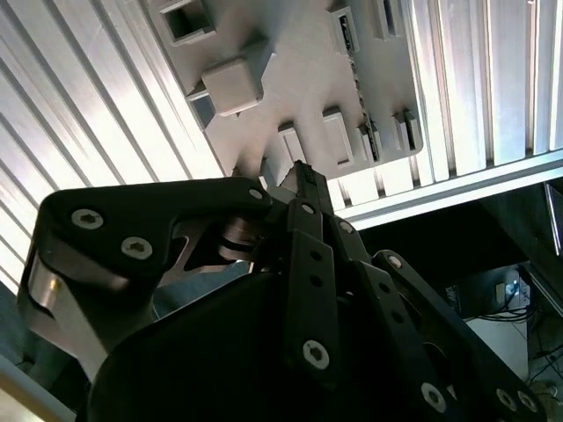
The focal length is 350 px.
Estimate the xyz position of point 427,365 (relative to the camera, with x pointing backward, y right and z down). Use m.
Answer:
(-0.076, 0.032, 0.035)

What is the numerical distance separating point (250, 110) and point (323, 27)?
0.330ft

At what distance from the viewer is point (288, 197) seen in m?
0.132

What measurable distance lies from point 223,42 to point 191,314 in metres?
0.298

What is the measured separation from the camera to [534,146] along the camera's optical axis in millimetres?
362

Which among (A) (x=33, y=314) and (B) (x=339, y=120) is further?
(B) (x=339, y=120)

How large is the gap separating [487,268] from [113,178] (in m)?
1.048

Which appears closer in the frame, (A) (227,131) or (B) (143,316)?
(B) (143,316)

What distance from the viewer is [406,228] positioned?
1.387 metres

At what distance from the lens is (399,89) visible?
33.1 cm

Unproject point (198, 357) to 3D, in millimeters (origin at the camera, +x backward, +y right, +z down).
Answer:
(-64, -15, 28)

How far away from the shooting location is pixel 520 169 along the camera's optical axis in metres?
0.379

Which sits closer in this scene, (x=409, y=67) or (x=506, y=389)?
(x=506, y=389)

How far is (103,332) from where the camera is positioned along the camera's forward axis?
7.0 centimetres

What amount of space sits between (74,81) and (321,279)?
1.179ft

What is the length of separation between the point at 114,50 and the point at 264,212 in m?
0.298

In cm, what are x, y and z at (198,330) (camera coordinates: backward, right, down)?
(-7.0, -1.6, 2.4)

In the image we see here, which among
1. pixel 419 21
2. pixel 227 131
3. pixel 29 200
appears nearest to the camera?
pixel 419 21

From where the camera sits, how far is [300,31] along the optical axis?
306 millimetres

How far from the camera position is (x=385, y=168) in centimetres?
38.3

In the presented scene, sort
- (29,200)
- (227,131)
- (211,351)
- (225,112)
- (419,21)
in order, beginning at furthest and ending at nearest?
(29,200)
(227,131)
(419,21)
(225,112)
(211,351)

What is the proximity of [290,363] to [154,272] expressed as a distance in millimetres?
34

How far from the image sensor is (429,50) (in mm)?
316
